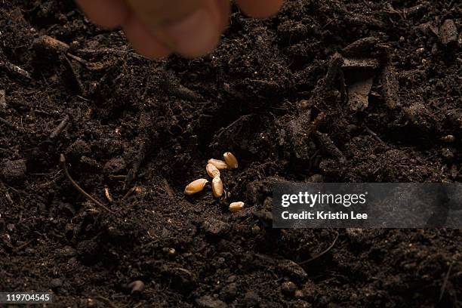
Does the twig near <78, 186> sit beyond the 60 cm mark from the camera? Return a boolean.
false

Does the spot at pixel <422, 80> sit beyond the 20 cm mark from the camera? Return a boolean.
true

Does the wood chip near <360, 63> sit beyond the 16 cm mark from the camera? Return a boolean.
true

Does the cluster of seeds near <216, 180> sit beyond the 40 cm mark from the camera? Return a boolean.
false

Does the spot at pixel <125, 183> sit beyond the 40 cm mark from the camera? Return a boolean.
false

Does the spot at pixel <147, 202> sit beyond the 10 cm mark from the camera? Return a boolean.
true

